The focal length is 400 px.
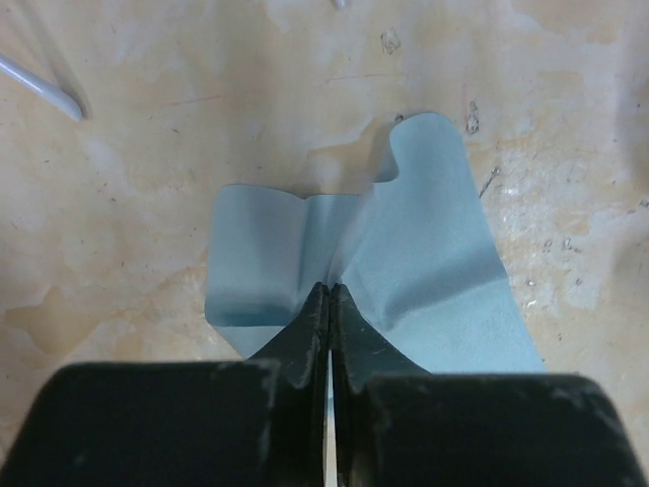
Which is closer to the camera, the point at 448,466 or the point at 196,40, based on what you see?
the point at 448,466

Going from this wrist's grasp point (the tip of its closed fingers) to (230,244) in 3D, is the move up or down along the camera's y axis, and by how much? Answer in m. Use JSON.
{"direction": "up", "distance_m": 0.019}

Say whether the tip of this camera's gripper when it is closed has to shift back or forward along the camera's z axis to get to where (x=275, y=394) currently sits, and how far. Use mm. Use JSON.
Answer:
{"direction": "back", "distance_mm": 113}

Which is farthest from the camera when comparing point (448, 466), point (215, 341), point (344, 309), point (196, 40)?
point (215, 341)

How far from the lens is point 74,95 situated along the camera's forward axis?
0.472ft

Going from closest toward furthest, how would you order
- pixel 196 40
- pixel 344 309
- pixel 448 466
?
pixel 448 466 < pixel 344 309 < pixel 196 40

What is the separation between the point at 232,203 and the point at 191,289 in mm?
40

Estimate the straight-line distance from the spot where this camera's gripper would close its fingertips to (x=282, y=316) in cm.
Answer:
2.4

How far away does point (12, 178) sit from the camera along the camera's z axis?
154mm

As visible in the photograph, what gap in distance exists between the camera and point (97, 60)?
5.52 inches

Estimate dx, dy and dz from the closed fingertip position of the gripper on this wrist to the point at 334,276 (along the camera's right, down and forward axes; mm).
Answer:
(1, -7, 4)

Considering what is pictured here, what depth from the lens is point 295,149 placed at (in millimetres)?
143

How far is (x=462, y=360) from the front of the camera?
15.8cm

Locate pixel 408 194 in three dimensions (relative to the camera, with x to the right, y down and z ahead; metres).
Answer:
(0.028, -0.018, 0.143)

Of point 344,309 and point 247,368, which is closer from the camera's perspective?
point 247,368

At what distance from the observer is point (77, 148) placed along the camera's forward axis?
0.489ft

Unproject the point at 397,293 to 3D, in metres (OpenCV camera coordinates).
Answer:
(0.026, 0.019, 0.152)

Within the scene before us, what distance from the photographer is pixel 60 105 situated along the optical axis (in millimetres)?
143

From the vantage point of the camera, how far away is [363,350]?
0.086 meters

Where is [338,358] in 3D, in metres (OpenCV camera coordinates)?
(0.002, 0.024, 0.082)

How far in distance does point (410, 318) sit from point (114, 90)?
0.456 feet

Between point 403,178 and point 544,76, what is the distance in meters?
0.056

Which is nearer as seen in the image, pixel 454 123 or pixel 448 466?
pixel 448 466

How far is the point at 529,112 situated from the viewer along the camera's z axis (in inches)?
5.24

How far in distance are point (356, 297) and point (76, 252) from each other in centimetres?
11.5

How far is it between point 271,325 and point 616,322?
13.4 centimetres

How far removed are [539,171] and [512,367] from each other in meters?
0.077
